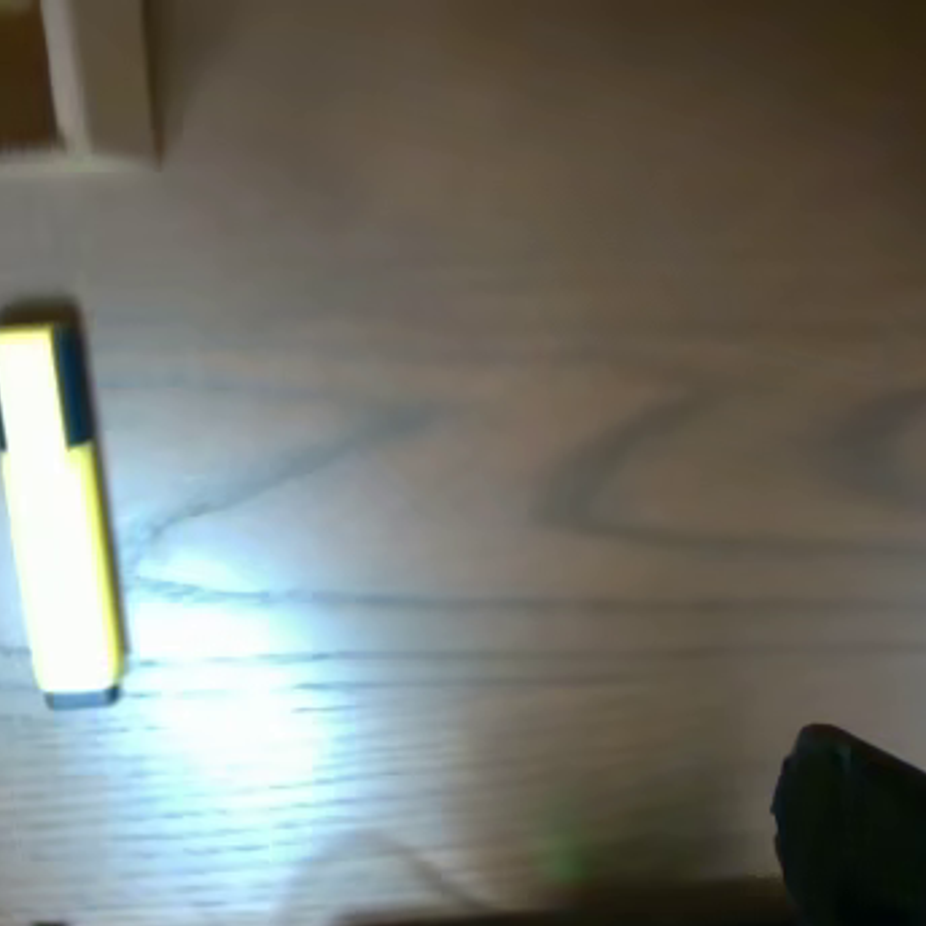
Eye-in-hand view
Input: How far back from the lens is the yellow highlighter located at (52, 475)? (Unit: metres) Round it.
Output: The camera is 0.24 metres from the yellow highlighter located at (52, 475).
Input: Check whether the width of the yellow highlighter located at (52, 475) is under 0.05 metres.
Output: yes
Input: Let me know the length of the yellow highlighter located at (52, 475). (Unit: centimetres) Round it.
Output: 11 centimetres end to end.
